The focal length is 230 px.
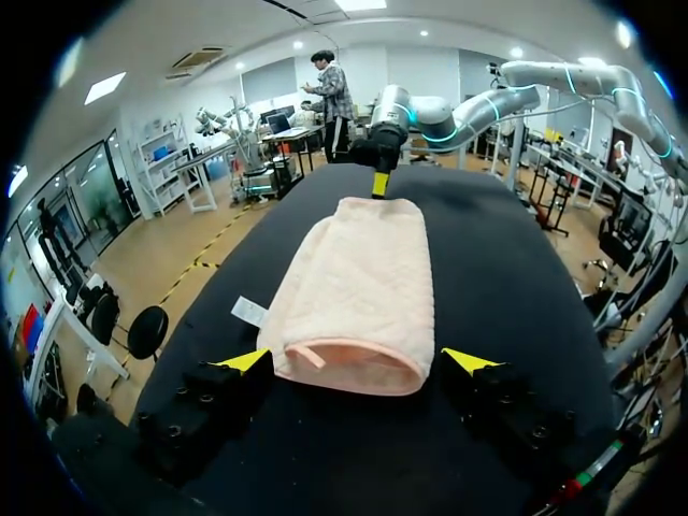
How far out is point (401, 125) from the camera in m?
0.432

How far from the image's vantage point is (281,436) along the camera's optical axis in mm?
171

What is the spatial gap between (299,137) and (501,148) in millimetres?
2493

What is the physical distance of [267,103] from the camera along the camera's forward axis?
11.398ft

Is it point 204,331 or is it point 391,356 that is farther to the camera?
point 204,331

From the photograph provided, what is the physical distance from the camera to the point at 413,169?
691mm

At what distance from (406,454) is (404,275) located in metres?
0.210

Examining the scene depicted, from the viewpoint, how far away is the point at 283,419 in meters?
0.186

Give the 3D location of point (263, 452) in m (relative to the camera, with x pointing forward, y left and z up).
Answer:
(0.156, 0.088, -0.185)

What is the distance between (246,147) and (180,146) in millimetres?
1769

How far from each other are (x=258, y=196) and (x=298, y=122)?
1848mm

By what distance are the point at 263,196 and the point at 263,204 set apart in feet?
0.424

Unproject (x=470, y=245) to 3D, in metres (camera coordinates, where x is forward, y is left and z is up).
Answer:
(0.373, -0.213, 0.037)

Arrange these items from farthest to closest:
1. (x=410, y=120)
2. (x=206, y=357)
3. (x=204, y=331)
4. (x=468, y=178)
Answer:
(x=468, y=178)
(x=410, y=120)
(x=204, y=331)
(x=206, y=357)

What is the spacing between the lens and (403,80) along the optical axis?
296.2 centimetres

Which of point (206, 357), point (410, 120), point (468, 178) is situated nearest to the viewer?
point (206, 357)

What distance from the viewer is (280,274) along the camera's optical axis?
1.145 feet

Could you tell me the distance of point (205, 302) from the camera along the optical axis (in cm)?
31.0

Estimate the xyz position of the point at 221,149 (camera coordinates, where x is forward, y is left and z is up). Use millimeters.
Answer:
(2190, 1601, 1421)

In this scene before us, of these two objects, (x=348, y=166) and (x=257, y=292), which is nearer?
(x=257, y=292)

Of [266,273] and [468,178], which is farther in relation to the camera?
[468,178]

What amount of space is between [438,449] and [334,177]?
685 millimetres

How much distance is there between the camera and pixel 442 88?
2.883 m
